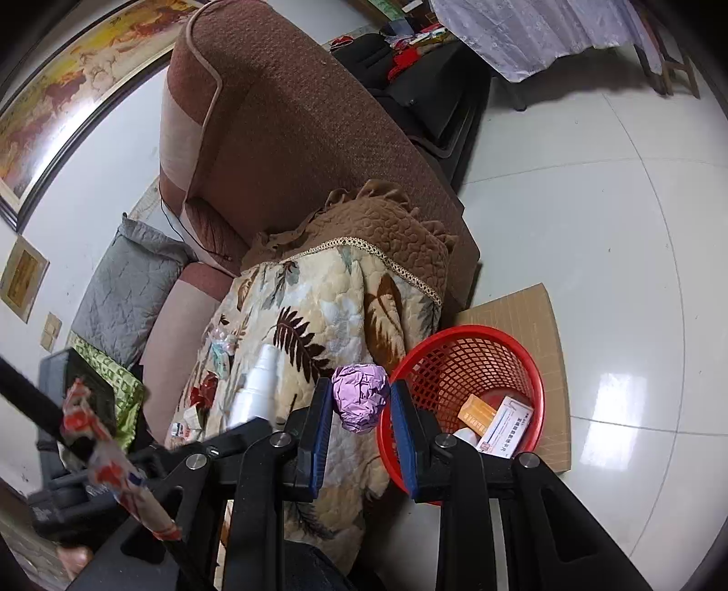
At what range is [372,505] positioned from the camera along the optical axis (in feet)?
1.331

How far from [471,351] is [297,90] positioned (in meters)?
0.487

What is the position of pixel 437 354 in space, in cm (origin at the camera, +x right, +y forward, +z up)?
(10.3, 35.8, -5.3)

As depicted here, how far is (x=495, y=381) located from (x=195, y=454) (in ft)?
1.406

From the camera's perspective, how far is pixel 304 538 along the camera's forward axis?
324 millimetres

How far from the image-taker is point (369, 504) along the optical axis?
0.402 meters

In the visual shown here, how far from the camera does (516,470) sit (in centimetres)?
6.5

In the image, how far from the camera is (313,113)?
14.35 inches

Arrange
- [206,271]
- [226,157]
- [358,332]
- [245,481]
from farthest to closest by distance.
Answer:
[206,271] → [226,157] → [358,332] → [245,481]

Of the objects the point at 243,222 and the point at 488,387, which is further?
the point at 243,222

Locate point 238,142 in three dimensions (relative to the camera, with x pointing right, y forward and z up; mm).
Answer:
(-263, 483, 376)

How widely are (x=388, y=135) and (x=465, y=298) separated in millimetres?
410

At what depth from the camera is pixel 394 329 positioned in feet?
1.327

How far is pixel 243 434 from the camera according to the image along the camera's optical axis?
0.138 m

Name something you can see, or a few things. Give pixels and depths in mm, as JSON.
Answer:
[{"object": "brown sofa", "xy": [296, 136], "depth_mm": 412}, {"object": "purple crumpled wad", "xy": [360, 400], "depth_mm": 111}]

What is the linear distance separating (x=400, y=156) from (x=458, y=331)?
0.369 metres

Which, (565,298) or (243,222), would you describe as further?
(243,222)

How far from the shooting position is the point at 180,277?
0.934 meters
